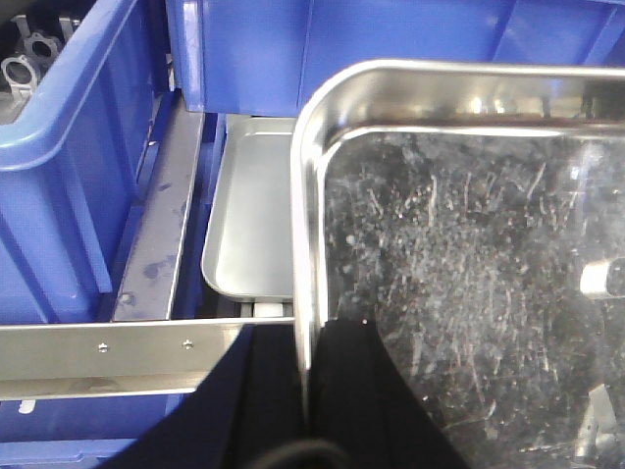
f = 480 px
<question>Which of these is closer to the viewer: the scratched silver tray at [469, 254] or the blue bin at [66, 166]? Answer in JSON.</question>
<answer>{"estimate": "scratched silver tray"}</answer>
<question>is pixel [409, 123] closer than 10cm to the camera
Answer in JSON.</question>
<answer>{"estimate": false}</answer>
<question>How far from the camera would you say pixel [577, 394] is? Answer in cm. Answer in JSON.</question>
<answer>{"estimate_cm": 16.6}</answer>
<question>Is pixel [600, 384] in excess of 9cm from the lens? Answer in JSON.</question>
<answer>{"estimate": true}</answer>
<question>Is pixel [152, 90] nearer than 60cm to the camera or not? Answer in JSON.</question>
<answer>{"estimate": true}</answer>
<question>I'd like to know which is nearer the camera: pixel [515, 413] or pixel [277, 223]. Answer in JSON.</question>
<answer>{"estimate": "pixel [515, 413]"}</answer>
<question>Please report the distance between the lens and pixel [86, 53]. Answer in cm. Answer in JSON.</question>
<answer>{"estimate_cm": 29.3}</answer>
